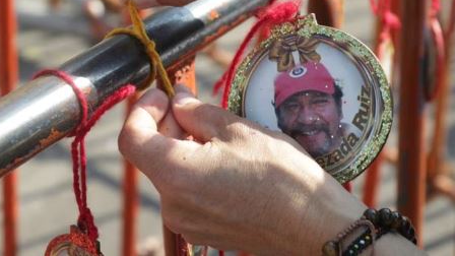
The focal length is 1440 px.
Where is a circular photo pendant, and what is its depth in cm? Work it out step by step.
Pixel: (318, 93)
Endpoints: (255, 49), (383, 144)
Size in pixels = √((383 - 255)² + (144 - 49)²) = 159 px
Physical size ≈ 12.3 cm
Depth = focal length × physical size / size in pixels = 1440 × 12.3 / 159 = 111.4 cm
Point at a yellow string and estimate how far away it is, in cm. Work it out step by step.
Pixel: (148, 49)
Endpoints: (128, 0), (171, 97)
Size in pixels = √((171 - 128)² + (97 - 0)²) = 106 px
Physical size ≈ 8.0 cm
Depth = focal length × physical size / size in pixels = 1440 × 8.0 / 106 = 108.7 cm
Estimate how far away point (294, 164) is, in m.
1.033
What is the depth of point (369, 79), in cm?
111.1
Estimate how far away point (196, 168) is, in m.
1.005
